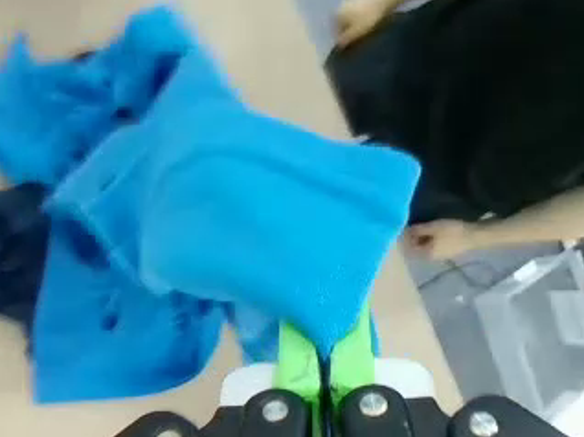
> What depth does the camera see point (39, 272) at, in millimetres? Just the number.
633
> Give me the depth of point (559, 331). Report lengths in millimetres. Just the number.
2132
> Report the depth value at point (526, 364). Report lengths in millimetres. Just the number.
1890
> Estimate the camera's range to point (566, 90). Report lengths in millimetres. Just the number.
694
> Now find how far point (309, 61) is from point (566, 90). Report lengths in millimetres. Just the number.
307
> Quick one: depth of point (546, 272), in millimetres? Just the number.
2113
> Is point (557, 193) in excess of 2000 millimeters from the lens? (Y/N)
N
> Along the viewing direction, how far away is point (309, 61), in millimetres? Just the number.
791
